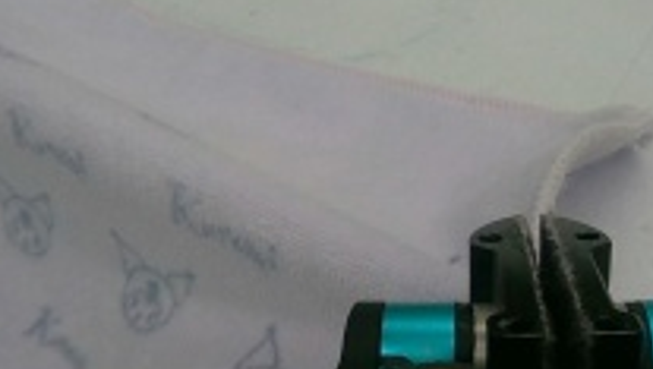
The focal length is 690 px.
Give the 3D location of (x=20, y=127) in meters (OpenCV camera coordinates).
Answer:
(-0.082, -0.015, 0.211)

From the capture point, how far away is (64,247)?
0.20 m

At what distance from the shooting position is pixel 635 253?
0.540ft

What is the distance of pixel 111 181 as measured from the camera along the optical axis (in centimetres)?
18.9

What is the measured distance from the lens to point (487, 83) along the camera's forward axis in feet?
0.73

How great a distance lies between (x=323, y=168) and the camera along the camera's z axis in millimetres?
211

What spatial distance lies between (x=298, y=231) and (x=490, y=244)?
6.9cm

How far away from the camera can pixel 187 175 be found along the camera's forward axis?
17.6cm

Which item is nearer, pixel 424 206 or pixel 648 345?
pixel 648 345

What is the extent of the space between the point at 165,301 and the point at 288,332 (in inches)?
1.40

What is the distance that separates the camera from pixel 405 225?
18.7 centimetres

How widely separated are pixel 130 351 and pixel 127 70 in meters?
0.12

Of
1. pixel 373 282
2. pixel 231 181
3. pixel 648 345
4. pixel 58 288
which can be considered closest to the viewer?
pixel 648 345

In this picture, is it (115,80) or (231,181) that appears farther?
(115,80)

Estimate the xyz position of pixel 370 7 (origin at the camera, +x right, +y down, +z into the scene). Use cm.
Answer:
(1.8, -6.6, 26.8)

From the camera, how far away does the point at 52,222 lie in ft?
0.67

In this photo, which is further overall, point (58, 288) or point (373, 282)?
point (58, 288)

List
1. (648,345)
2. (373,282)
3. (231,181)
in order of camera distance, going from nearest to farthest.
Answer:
1. (648,345)
2. (373,282)
3. (231,181)

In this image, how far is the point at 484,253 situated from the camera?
98 millimetres

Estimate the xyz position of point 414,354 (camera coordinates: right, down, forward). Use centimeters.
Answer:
(1.1, 2.0, 8.0)

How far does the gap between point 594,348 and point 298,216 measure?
10.0cm

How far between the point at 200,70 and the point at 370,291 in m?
0.14

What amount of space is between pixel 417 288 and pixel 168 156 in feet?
0.24
